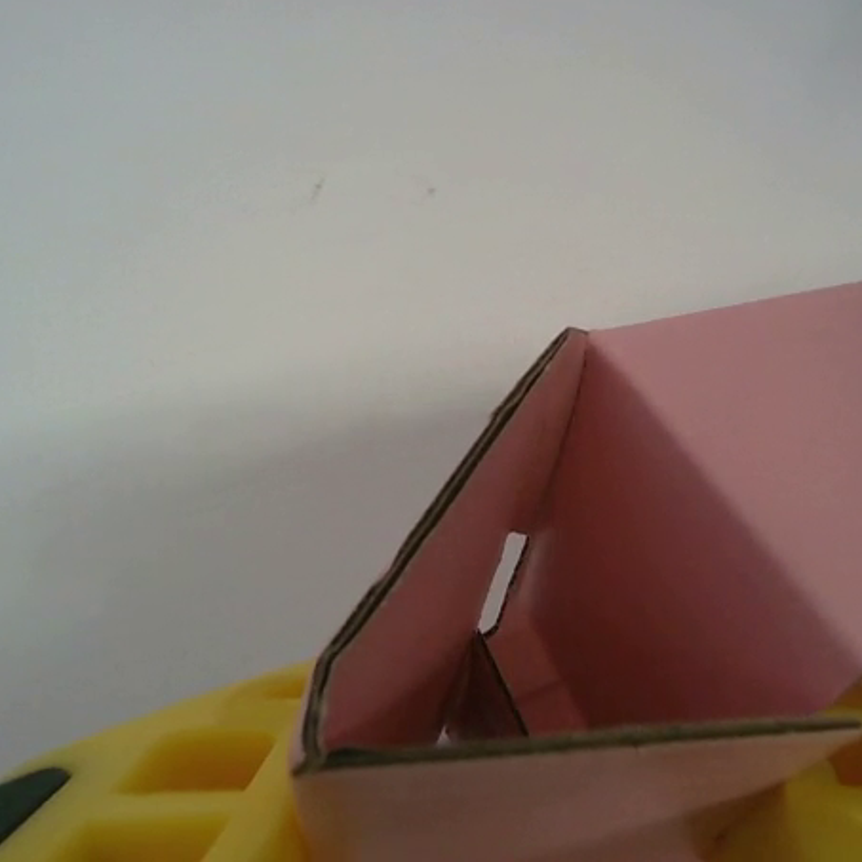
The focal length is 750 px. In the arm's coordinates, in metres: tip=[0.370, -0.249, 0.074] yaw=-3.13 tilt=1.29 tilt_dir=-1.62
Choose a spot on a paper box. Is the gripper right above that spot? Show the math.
Paper box: at (781, 501)
Spot straight below the gripper: (471, 834)
Gap right in the image: about 0.016 m
Gap up in the image: about 0.001 m
Image right, in the arm's axes = (cos(yaw), sin(yaw)) = (cos(-3.13), sin(-3.13)) = (-1.000, -0.012)
Image up, in the arm's axes = (-sin(yaw), cos(yaw)) = (0.012, -1.000)
Move = gap right * image right + gap up * image up = 0.016 * (-1.000, -0.012) + 0.001 * (0.012, -1.000) = (-0.016, -0.001) m
Target = tip + move = (0.370, -0.249) + (-0.016, -0.001) = (0.354, -0.250) m
Length of the move = sqrt((-0.016)^2 + (-0.001)^2) = 0.016 m
Lined up (within 0.02 m)? 0.016 < 0.02, so yes
